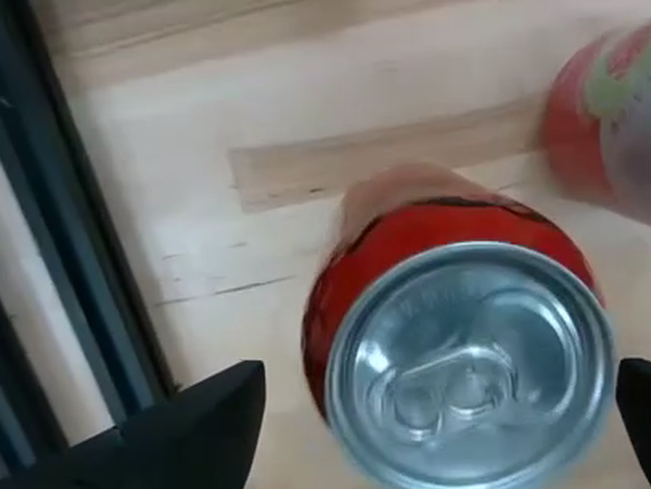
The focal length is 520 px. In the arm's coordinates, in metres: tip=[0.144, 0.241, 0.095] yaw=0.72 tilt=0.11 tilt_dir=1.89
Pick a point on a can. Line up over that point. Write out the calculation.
Can: pixel (462, 362)
Going straight down, the gripper lands at: (446, 384)
Offset right in the image ≈ 0.001 m
Offset up in the image ≈ 0.010 m
Image right, in the arm's axes = (cos(yaw), sin(yaw)) = (cos(0.72), sin(0.72)) = (0.752, 0.659)
Image up, in the arm's axes = (-sin(yaw), cos(yaw)) = (-0.659, 0.752)
Move = offset right × image right + offset up × image up = 0.001 × (0.752, 0.659) + 0.010 × (-0.659, 0.752) = (-0.006, 0.008) m
Target = tip + move = (0.144, 0.241) + (-0.006, 0.008) = (0.138, 0.249) m
Length of the move = √((-0.006)² + 0.008²) = 0.010 m
Lined up already (within 0.02 m)? 0.010 < 0.02, so yes
